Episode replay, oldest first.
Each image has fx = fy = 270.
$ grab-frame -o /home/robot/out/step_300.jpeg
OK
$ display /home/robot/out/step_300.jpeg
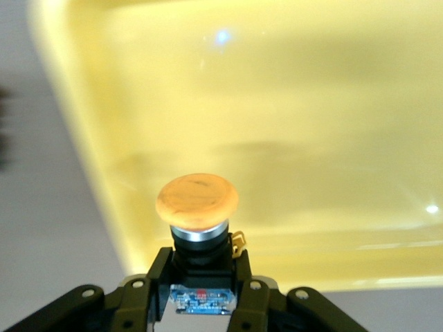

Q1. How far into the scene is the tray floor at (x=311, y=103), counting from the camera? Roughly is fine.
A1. About 19 centimetres

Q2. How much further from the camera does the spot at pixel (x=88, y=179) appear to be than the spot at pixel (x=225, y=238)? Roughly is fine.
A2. About 8 centimetres

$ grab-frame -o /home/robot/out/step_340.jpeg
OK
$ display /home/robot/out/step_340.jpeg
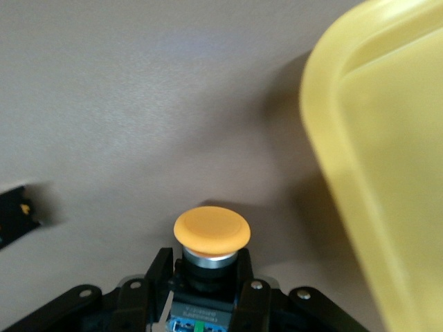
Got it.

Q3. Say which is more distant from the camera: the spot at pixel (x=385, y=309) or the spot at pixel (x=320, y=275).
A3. The spot at pixel (x=320, y=275)

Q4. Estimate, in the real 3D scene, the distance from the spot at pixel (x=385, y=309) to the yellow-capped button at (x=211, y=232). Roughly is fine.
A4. About 10 centimetres

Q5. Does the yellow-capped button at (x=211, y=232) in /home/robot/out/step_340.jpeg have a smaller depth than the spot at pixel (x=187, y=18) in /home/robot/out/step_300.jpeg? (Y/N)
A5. Y

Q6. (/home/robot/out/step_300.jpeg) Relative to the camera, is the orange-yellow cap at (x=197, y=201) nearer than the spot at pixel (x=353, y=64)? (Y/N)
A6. Y

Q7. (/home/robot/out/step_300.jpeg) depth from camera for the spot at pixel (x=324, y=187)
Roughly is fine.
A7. About 22 centimetres

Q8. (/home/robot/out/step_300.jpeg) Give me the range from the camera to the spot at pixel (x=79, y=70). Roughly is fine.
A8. About 16 centimetres

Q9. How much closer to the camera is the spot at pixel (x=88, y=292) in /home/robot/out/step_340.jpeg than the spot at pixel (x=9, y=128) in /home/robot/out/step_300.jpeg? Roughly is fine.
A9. 9 centimetres

